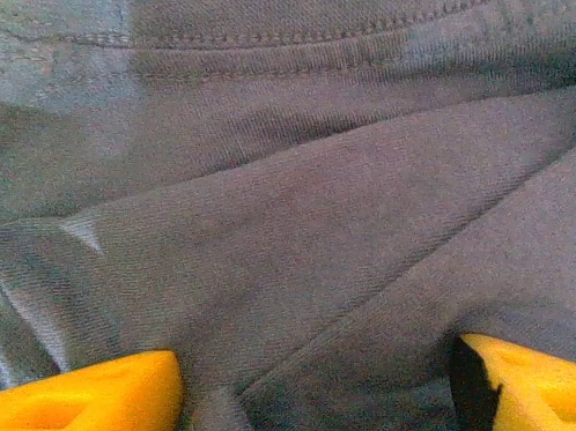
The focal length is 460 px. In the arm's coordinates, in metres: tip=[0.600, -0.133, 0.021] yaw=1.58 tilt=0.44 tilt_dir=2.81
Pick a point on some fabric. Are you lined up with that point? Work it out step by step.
Fabric: at (290, 163)
Where the gripper would land: (312, 358)
Error right in the picture ≈ -0.004 m
Error up in the picture ≈ 0.040 m
Picture right, in the arm's axes = (cos(yaw), sin(yaw)) = (cos(1.58), sin(1.58)) = (-0.009, 1.000)
Picture up, in the arm's axes = (-sin(yaw), cos(yaw)) = (-1.000, -0.009)
Move = error right · picture right + error up · picture up = -0.004 · (-0.009, 1.000) + 0.040 · (-1.000, -0.009) = (-0.040, -0.004) m
New position = tip + move = (0.600, -0.133) + (-0.040, -0.004) = (0.560, -0.137) m
Distance to move = √((-0.040)² + (-0.004)²) = 0.040 m
Lined up (within 0.02 m)? 0.040 ≥ 0.02, so no
